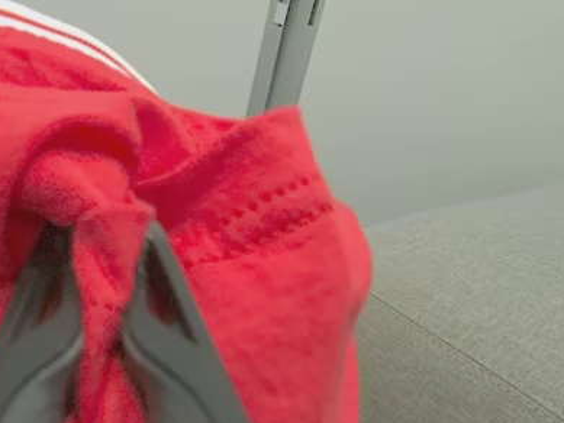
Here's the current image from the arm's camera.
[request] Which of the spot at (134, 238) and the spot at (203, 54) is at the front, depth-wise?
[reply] spot at (134, 238)
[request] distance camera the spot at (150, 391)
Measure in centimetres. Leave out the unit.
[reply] 7.2
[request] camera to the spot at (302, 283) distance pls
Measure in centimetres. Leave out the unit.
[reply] 9.9
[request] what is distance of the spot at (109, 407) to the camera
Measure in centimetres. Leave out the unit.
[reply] 7.3
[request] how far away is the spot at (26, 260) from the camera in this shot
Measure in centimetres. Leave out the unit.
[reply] 8.3
